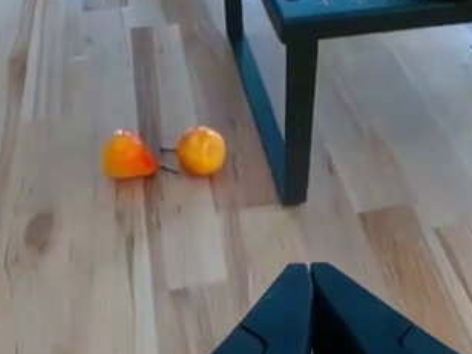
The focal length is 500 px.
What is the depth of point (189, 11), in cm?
47.7
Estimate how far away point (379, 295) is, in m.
0.28
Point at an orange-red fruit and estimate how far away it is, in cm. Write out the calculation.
Pixel: (203, 141)
Edges: (191, 129), (212, 171)
Size in the image = √((212 - 191)² + (171 - 129)²) = 47 px
Physical size ≈ 3.1 cm
Distance = focal length × physical size / size in the image = 500 × 3.1 / 47 = 33.0 cm
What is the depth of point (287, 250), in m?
0.30
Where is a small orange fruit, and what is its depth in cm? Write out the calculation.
Pixel: (127, 158)
Edges: (103, 154), (152, 154)
Size in the image = 152 - 103 = 49 px
Physical size ≈ 3.1 cm
Distance = focal length × physical size / size in the image = 500 × 3.1 / 49 = 31.6 cm
